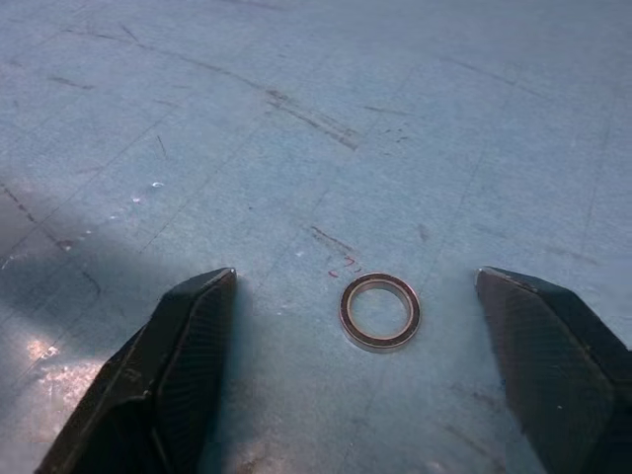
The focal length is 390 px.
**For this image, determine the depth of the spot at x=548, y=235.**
approximately 0.120 metres

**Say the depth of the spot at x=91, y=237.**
approximately 0.118 metres

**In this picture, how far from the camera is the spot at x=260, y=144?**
approximately 0.141 metres

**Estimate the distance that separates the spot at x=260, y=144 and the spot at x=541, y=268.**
approximately 0.100 metres

